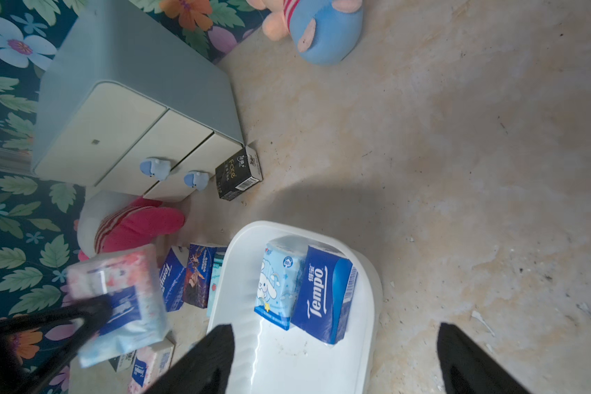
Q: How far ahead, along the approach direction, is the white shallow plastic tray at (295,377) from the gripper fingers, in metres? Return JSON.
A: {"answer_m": 0.087}
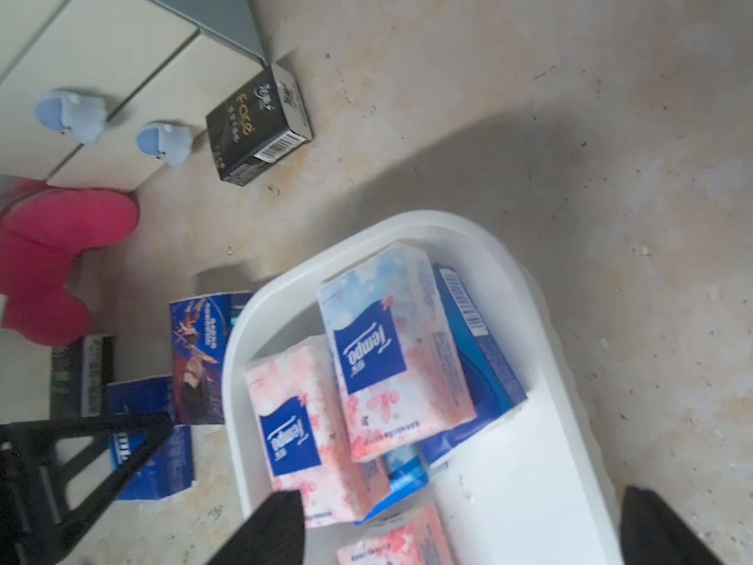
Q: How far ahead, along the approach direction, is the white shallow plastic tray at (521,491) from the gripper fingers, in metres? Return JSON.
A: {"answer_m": 0.092}
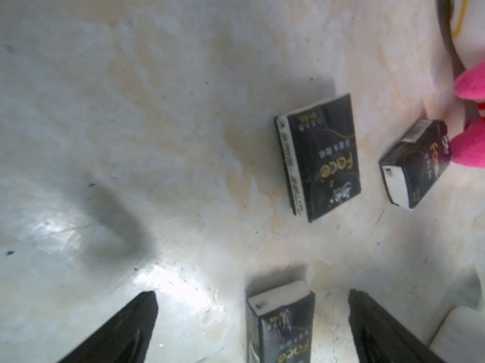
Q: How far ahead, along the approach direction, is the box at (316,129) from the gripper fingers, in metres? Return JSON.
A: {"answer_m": 0.053}
